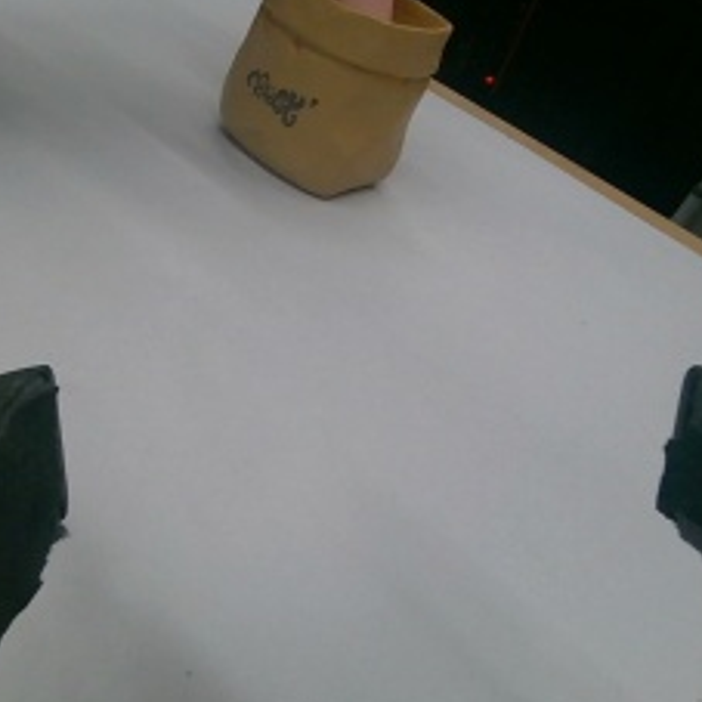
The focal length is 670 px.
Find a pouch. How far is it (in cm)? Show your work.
Position in the image: (335, 85)
Edges: (242, 43), (412, 110)
Size in pixels = sqrt((412 - 242)^2 + (110 - 43)^2) = 183 px
True size ≈ 7.7 cm
Depth = focal length * true size / size in pixels = 670 * 7.7 / 183 = 28.2 cm
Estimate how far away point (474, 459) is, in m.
0.199
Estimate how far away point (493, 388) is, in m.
0.229
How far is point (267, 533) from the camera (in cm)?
15.8
